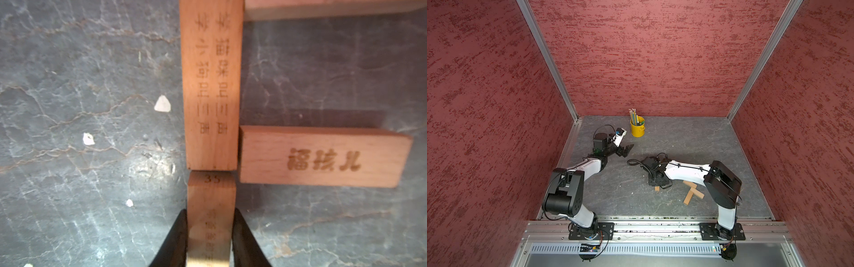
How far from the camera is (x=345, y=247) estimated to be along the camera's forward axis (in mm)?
106

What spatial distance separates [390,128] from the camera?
0.282 ft

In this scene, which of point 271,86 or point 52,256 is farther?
point 52,256

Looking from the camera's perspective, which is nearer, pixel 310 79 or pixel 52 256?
pixel 310 79

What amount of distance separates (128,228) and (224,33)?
0.399 ft

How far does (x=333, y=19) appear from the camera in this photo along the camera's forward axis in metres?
0.073

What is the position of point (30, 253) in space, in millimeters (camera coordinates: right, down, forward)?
(-133, 81, 109)

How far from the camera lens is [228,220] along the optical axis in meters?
0.083

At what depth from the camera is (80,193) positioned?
0.096 m

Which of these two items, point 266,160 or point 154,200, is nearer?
point 266,160

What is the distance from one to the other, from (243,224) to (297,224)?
45mm

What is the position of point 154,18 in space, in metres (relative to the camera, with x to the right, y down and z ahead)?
(-0.028, -0.051, 0.072)

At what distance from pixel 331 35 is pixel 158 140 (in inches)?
3.91

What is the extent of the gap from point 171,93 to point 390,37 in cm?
10.7

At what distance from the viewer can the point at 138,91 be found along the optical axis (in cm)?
8.1

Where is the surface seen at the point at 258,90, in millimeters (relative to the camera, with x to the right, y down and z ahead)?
(23, -21, 81)

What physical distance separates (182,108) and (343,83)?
8.3 centimetres

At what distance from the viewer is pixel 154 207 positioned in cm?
9.9

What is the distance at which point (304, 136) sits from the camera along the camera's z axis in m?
0.072

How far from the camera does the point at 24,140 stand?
0.286 feet
